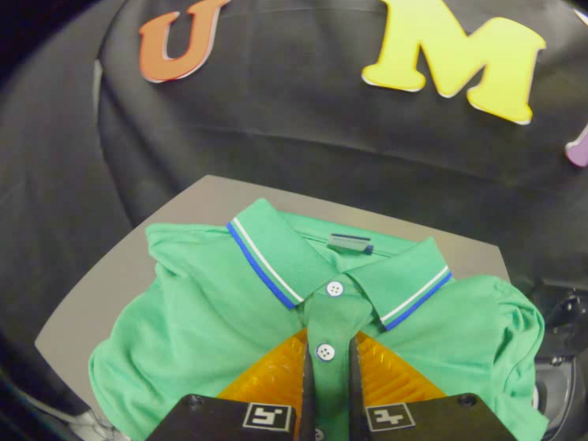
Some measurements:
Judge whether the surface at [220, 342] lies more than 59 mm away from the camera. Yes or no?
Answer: yes
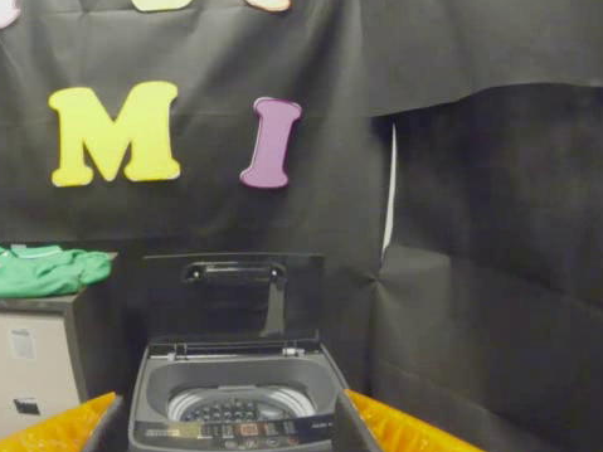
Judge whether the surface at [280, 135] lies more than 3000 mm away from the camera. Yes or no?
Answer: no
